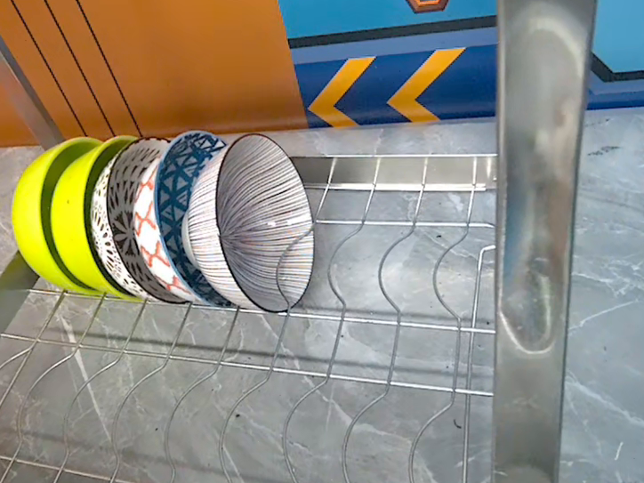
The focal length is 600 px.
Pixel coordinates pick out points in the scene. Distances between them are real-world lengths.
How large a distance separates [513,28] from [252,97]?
1.715 feet

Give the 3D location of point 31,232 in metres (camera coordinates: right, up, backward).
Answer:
(-0.201, 0.005, -0.409)

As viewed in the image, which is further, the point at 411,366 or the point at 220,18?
the point at 220,18

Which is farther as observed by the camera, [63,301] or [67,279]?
[63,301]

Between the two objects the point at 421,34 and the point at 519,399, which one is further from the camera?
the point at 421,34

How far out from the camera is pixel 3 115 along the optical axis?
717 mm

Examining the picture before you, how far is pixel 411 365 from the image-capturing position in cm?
40.8

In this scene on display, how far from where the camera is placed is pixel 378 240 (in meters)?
0.491

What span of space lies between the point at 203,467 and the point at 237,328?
104 mm

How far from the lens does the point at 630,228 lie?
1.466 ft

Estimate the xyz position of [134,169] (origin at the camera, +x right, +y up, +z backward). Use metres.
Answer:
(-0.131, 0.046, -0.415)

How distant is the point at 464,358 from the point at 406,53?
29.1 cm

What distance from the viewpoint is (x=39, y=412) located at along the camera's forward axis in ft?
1.464

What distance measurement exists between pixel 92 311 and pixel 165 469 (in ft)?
0.554

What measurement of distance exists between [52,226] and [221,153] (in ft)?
0.433

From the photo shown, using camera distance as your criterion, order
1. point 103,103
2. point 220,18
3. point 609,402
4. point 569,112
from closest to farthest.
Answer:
point 569,112 → point 609,402 → point 220,18 → point 103,103

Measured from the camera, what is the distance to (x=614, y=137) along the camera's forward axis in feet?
1.681

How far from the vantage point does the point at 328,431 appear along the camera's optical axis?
388 mm

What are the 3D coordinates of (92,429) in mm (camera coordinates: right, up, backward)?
(-168, -127, -427)

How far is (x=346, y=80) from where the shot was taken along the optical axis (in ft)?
1.974

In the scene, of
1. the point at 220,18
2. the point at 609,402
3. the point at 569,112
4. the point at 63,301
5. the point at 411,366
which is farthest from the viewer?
the point at 220,18

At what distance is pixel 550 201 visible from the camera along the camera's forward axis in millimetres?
158

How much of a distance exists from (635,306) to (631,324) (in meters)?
0.015
